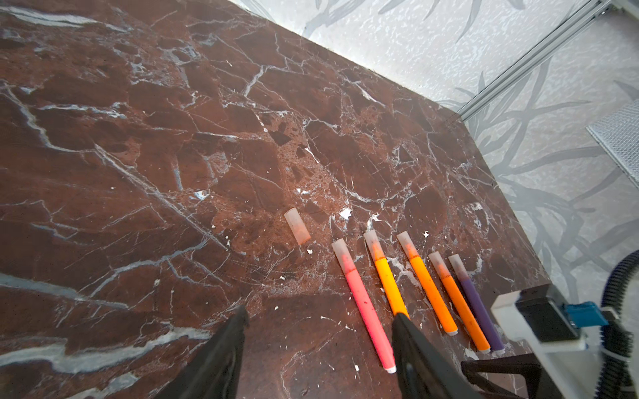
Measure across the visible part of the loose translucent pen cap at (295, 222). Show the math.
Physical size: about 3.7 cm
Opposite edges: (289, 210), (305, 242)
Size in pixels = sqrt((305 - 289)^2 + (242 - 210)^2) = 36 px
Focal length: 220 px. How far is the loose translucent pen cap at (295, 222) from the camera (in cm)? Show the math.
Depth = focal length * physical size / size in pixels = 220 * 3.7 / 36 = 22.6 cm
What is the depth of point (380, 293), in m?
0.273
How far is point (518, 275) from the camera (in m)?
0.454
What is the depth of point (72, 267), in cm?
15.6
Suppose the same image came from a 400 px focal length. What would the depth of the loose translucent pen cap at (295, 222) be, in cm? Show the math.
Depth = focal length * physical size / size in pixels = 400 * 3.7 / 36 = 41.1 cm
